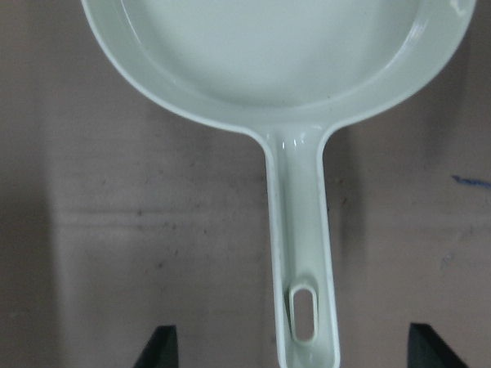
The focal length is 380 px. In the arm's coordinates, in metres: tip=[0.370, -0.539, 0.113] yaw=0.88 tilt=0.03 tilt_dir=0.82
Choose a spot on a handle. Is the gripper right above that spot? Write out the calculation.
Handle: at (302, 267)
Where the gripper would land: (284, 301)
Offset right in the image ≈ 0.010 m
Offset up in the image ≈ 0.016 m
Image right, in the arm's axes = (cos(yaw), sin(yaw)) = (cos(0.88), sin(0.88)) = (0.637, 0.771)
Image up, in the arm's axes = (-sin(yaw), cos(yaw)) = (-0.771, 0.637)
Move = offset right × image right + offset up × image up = 0.010 × (0.637, 0.771) + 0.016 × (-0.771, 0.637) = (-0.006, 0.018) m
Target = tip + move = (0.370, -0.539) + (-0.006, 0.018) = (0.364, -0.521) m
Length of the move = √((-0.006)² + 0.018²) = 0.019 m
Lined up (within 0.02 m)? 0.019 < 0.02, so yes
